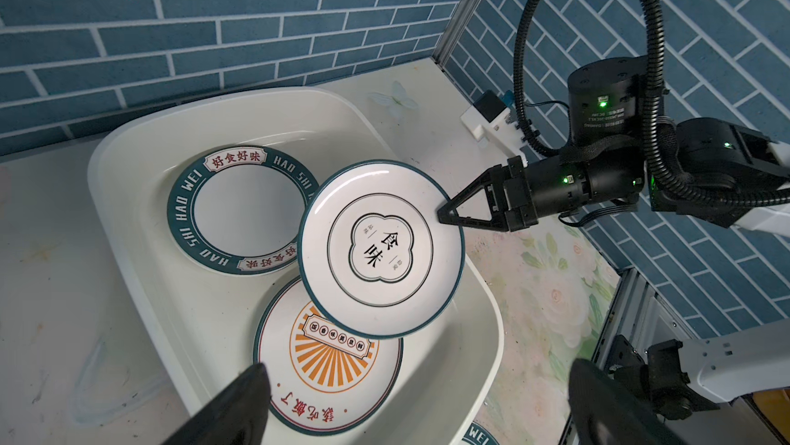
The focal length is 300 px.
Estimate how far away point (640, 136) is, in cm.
24.9
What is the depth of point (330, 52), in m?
0.591
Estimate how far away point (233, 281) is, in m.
0.373
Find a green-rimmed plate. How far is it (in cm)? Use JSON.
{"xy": [243, 191], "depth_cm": 41.7}
